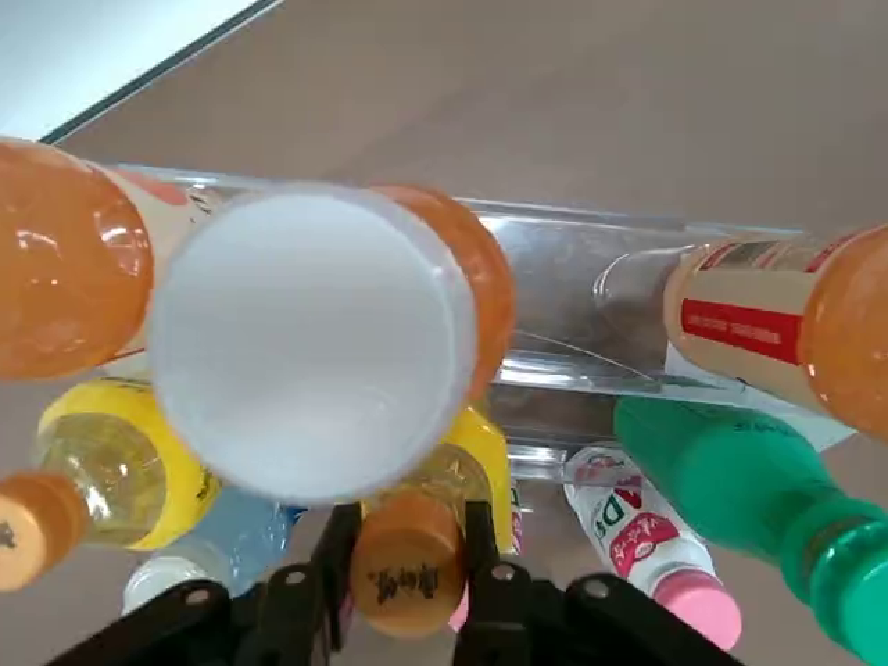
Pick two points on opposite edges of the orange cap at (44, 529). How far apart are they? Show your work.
Physical size ≈ 2.6 cm
Endpoints: (44, 473), (44, 570)
Apparent size = 570 − 473 = 97 px
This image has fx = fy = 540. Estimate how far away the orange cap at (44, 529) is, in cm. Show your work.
Distance = focal length × physical size ÷ apparent size = 540 × 2.6 ÷ 97 = 14.5 cm
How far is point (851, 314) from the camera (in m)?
0.141
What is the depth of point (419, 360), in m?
0.061
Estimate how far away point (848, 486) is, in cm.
45.6
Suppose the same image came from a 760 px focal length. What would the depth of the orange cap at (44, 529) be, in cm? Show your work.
Distance = focal length × physical size ÷ apparent size = 760 × 2.6 ÷ 97 = 20.4 cm
